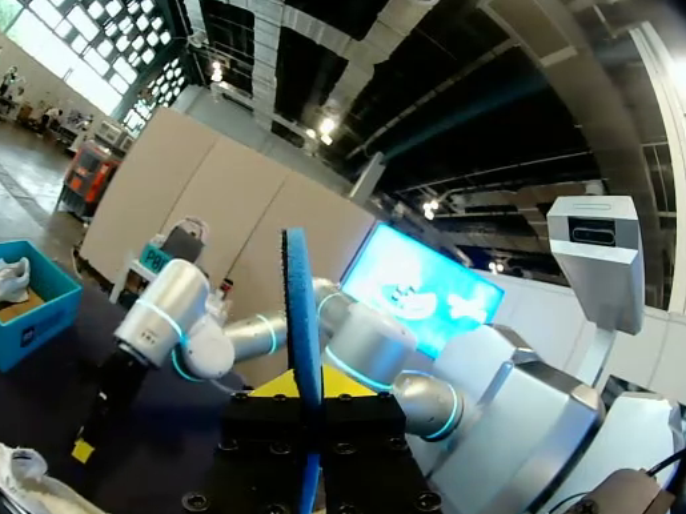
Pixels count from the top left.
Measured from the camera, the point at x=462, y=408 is 45 centimeters away.
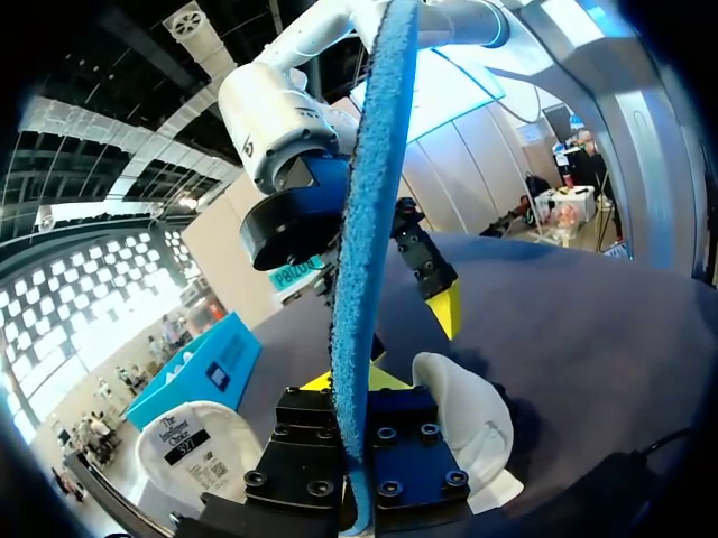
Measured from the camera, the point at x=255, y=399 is 39 centimeters away.
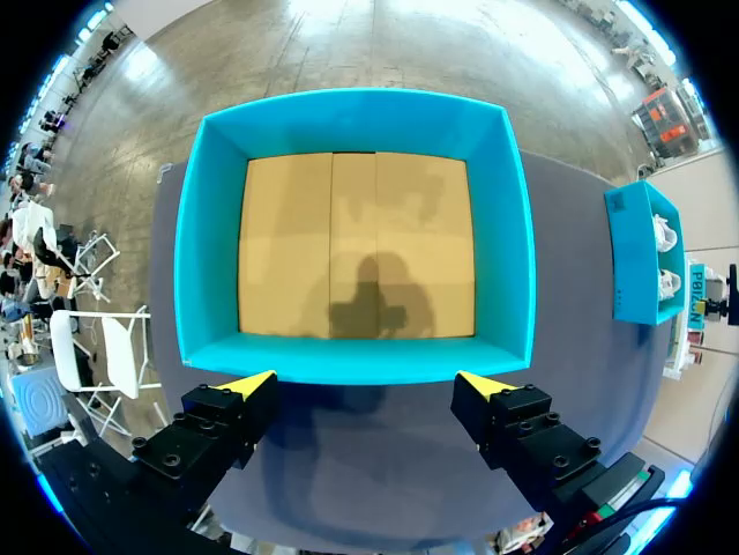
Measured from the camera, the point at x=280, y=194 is 34 centimeters away.
